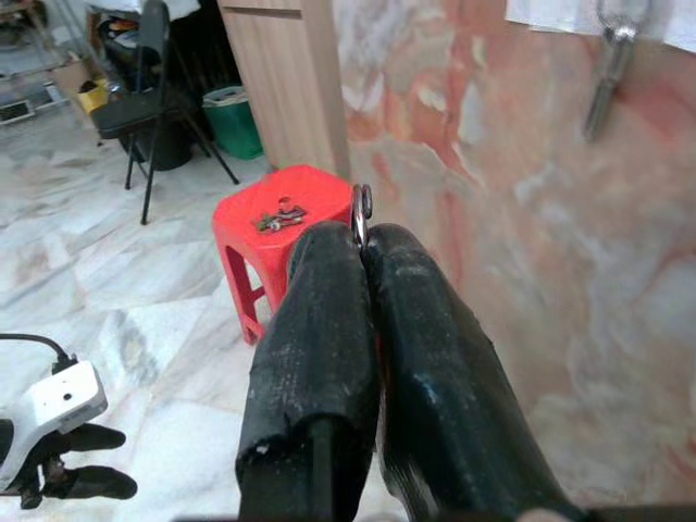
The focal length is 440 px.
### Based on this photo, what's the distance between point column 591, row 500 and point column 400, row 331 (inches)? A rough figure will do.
approx. 13 in

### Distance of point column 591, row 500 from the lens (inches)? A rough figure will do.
approx. 12 in

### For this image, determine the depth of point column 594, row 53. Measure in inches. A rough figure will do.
approx. 7 in

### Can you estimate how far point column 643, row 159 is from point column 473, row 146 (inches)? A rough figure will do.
approx. 4 in

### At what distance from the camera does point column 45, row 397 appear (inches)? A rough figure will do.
approx. 13 in

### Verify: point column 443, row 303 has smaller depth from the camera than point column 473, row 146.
yes

